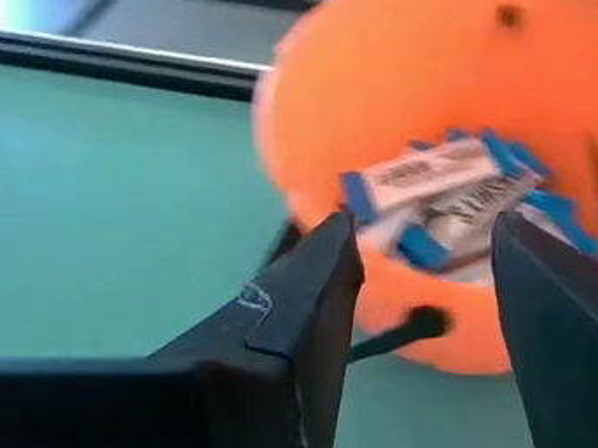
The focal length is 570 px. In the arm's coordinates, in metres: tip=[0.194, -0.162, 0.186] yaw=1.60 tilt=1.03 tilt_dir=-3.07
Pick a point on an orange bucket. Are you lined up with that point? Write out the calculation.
Orange bucket: pixel (418, 53)
Spot straight below the gripper: below the picture
Gap right in the picture ~ 0.002 m
Gap up in the picture ~ 0.169 m
Picture right, in the arm's axes = (cos(yaw), sin(yaw)) = (cos(1.60), sin(1.60)) = (-0.029, 1.000)
Picture up, in the arm's axes = (-sin(yaw), cos(yaw)) = (-1.000, -0.029)
Move = gap right * picture right + gap up * picture up = 0.002 * (-0.029, 1.000) + 0.169 * (-1.000, -0.029) = (-0.169, -0.003) m
Target = tip + move = (0.194, -0.162) + (-0.169, -0.003) = (0.025, -0.165) m
Length of the move = sqrt((-0.169)**2 + (-0.003)**2) = 0.169 m
Lined up (within 0.02 m)? 0.169 >= 0.02, so no
